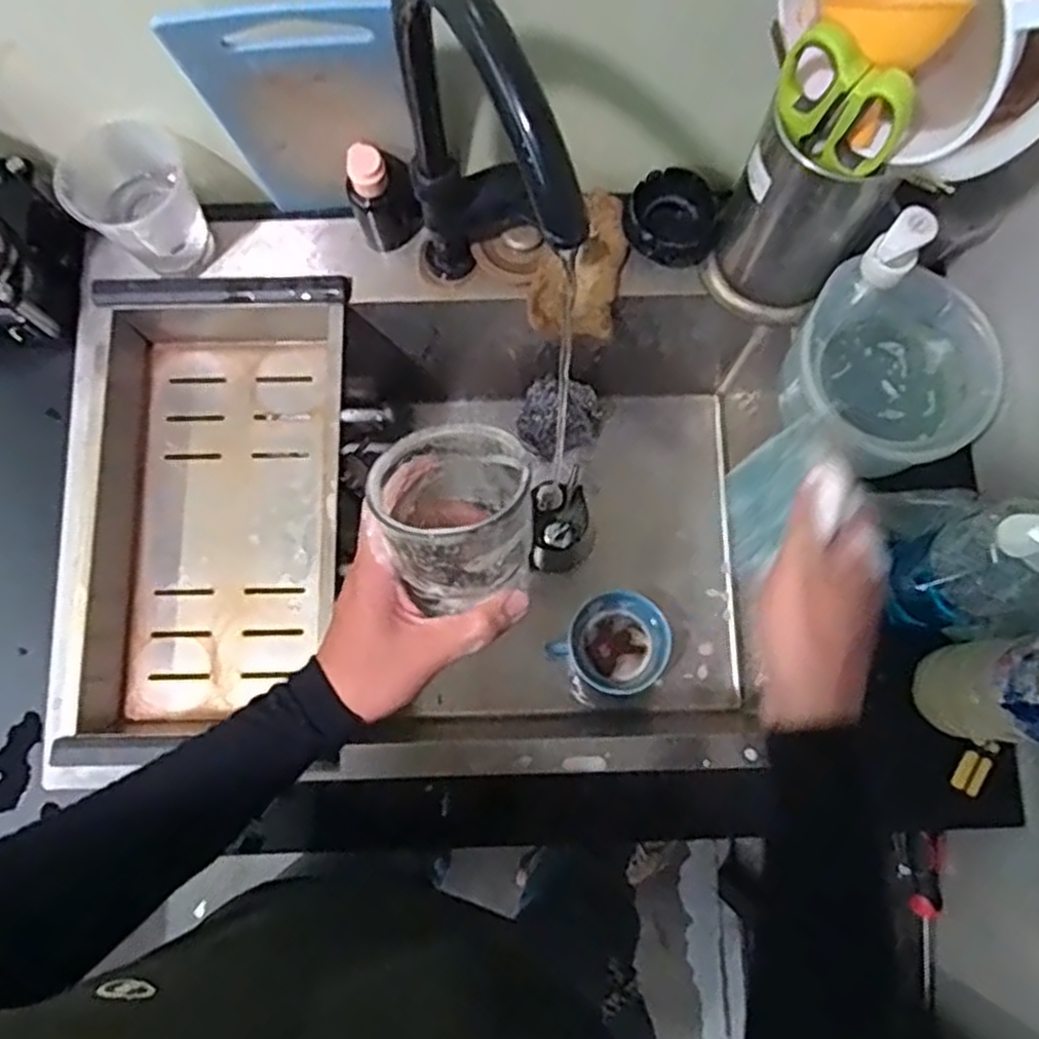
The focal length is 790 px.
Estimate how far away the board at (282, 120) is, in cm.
54.5
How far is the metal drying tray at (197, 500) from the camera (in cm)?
63.8
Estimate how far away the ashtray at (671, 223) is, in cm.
63.9
